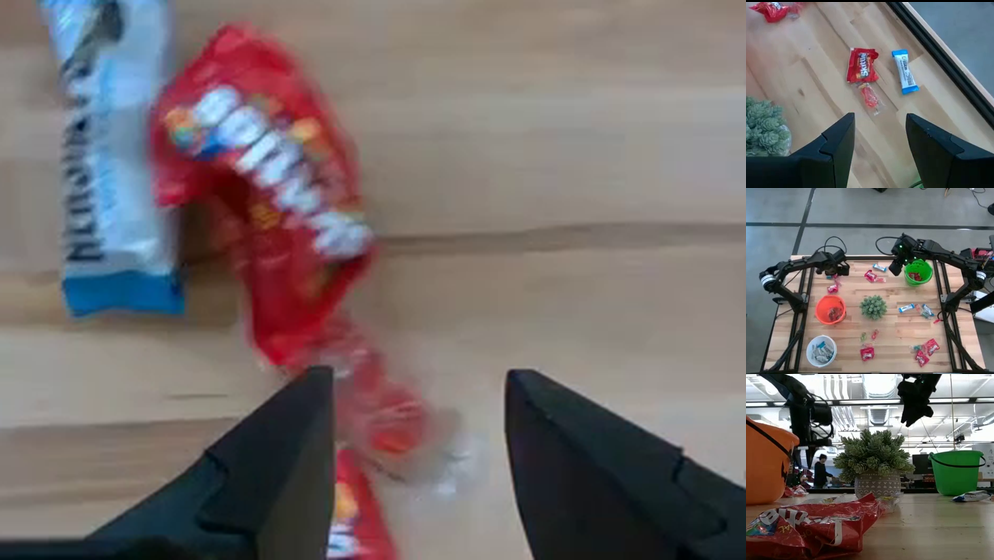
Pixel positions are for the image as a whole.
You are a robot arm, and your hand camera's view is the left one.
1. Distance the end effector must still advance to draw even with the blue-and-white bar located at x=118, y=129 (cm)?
7.0 centimeters
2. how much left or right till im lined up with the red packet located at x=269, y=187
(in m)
Left 0.031 meters
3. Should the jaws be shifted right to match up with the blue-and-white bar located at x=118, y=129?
No
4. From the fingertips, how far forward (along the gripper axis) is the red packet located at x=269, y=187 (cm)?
5.8 centimeters
